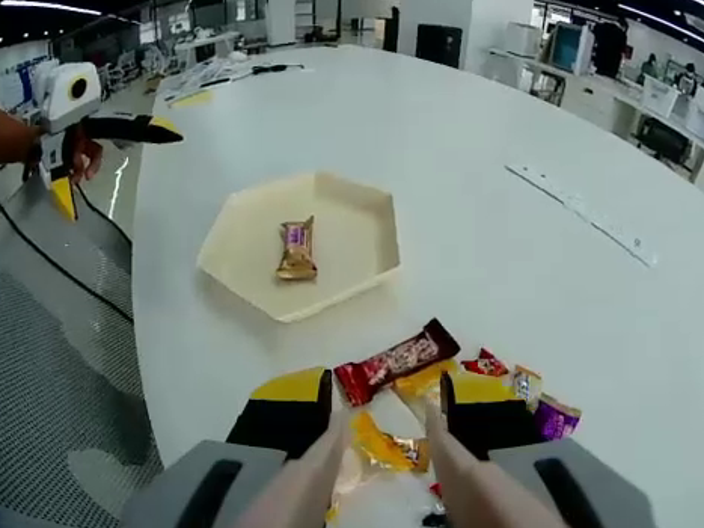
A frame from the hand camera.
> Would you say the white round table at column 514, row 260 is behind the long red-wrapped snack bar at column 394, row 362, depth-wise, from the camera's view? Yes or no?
Yes
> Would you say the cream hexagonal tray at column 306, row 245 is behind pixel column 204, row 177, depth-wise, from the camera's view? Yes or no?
No
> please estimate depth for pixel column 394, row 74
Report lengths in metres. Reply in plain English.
In camera coordinates, pixel column 394, row 74 has a depth of 0.953 metres.
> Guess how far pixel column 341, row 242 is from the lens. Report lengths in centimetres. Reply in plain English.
Looking through the camera, pixel column 341, row 242 is about 34.1 centimetres away.
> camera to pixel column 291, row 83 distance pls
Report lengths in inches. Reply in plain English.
In camera coordinates, pixel column 291, row 83 has a depth of 34.5 inches.
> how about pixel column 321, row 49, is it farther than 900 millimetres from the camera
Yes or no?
Yes
